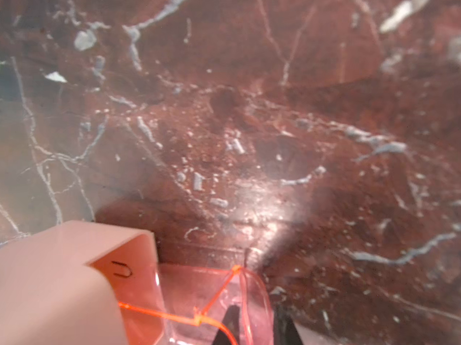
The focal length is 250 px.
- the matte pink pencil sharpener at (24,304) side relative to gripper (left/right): left
